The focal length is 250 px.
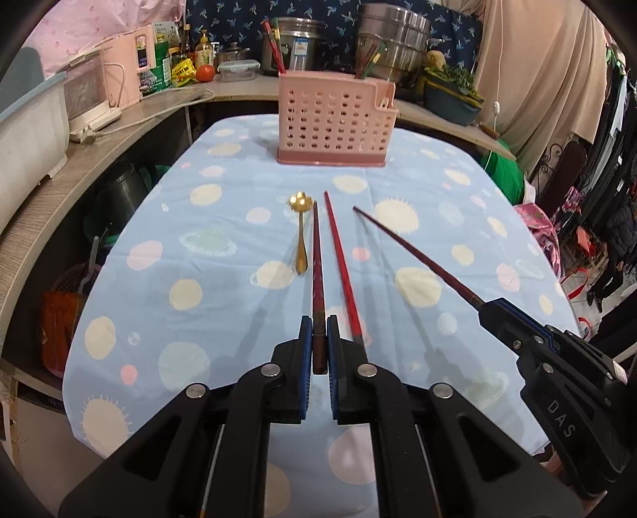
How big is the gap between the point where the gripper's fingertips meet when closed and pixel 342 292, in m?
0.10

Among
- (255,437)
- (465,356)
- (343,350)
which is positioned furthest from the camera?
(465,356)

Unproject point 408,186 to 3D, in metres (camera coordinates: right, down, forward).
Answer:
(0.142, -0.114, 0.360)

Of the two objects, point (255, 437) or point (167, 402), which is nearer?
point (255, 437)

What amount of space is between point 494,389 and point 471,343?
0.06 metres

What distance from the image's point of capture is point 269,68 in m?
0.71

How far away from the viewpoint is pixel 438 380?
0.583 ft

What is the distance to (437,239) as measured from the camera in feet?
0.96

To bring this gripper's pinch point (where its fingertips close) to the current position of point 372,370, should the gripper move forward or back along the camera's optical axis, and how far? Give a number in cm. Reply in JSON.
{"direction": "back", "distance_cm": 5.8}

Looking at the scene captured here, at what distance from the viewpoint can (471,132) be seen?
665 mm

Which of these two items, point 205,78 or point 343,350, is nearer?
point 343,350

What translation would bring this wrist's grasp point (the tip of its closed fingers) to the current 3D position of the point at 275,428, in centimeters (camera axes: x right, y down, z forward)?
(-3.2, 9.0, 1.5)

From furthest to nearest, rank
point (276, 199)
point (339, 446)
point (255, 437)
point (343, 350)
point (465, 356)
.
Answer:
1. point (276, 199)
2. point (465, 356)
3. point (339, 446)
4. point (343, 350)
5. point (255, 437)

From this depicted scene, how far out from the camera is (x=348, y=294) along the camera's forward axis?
0.739 feet

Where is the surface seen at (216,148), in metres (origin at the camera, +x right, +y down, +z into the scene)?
(-0.190, -0.204, 0.394)

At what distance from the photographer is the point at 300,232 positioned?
10.76 inches

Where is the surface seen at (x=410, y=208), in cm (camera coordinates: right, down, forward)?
(12.8, -6.9, 32.3)

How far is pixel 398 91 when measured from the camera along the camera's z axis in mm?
695

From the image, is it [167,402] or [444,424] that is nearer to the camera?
[444,424]

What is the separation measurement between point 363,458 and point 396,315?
133 mm

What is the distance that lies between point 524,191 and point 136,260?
1.36 metres

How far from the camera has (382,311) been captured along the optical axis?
220 millimetres

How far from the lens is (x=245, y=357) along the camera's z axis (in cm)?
17.9

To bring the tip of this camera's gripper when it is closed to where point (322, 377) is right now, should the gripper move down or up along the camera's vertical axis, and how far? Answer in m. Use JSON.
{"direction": "down", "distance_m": 0.059}

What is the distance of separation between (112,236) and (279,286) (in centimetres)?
50.0

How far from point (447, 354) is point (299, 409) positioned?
0.622 feet

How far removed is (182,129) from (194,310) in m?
0.65
